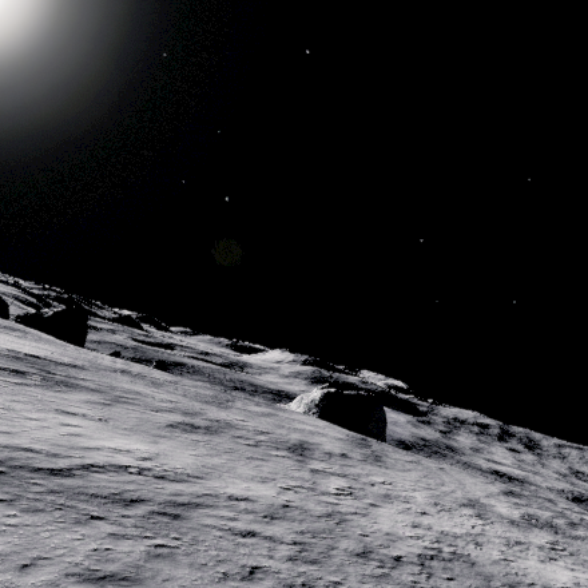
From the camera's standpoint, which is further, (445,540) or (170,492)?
(445,540)

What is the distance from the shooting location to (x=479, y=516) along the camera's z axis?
22.9 metres

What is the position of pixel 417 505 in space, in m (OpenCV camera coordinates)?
(6.52, 11.36, 21.61)

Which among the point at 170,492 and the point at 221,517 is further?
the point at 170,492

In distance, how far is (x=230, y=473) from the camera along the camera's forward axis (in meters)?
17.8

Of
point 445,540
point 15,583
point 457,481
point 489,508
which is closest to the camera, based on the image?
point 15,583

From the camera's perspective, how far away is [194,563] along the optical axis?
9.22 metres

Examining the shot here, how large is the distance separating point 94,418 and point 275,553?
13.7m

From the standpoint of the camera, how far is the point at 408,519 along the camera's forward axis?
18.4 m

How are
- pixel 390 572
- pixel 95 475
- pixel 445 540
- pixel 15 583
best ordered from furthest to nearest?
pixel 445 540
pixel 95 475
pixel 390 572
pixel 15 583

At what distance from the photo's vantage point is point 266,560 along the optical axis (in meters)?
10.4

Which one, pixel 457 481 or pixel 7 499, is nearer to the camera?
pixel 7 499

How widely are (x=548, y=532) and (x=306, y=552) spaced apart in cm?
1960

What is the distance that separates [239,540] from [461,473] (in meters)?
33.7

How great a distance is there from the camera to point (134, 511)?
440 inches

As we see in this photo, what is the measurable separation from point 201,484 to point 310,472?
9.12m

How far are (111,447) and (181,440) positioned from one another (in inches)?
206

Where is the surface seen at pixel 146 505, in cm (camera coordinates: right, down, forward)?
(-422, 616, 1177)

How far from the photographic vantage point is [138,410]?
2610 cm

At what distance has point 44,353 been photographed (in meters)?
39.4

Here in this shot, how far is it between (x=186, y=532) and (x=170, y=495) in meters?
2.68

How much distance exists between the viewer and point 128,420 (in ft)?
74.9

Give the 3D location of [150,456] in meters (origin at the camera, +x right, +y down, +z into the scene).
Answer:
(-5.86, 6.79, 16.99)
